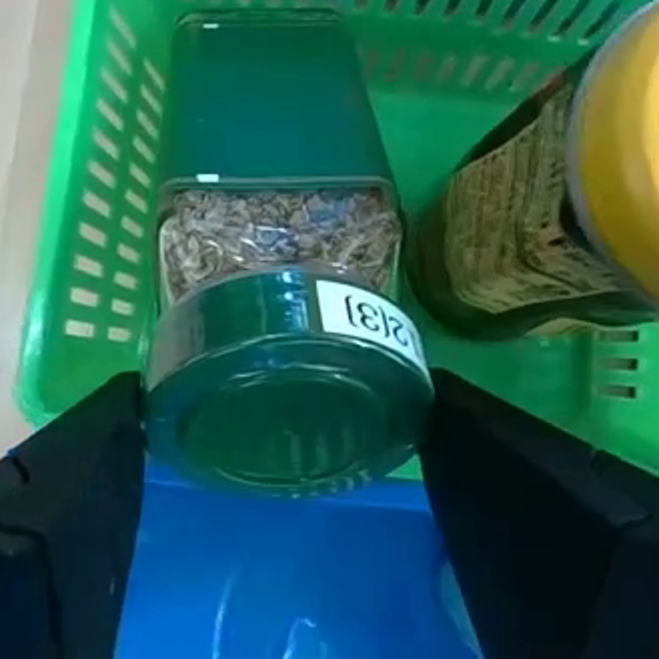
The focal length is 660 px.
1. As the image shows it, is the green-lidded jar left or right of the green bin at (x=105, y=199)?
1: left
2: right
2
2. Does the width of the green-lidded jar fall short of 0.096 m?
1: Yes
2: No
1
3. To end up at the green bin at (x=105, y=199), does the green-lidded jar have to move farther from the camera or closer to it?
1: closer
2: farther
2
